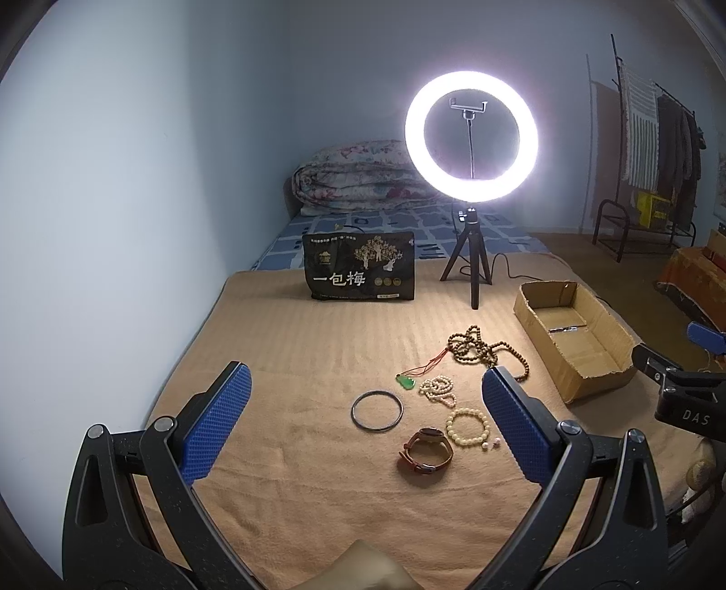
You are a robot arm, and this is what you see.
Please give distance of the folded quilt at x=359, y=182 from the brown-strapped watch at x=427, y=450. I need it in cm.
Straight line: 115.3 cm.

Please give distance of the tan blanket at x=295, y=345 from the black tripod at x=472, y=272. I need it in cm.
Straight line: 38.2 cm.

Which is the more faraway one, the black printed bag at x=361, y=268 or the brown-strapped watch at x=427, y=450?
I'd go with the black printed bag.

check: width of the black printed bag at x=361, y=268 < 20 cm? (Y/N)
Y

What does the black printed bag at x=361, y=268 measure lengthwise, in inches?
I'd say 9.3 in.

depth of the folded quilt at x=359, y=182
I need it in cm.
The depth is 122.2 cm.

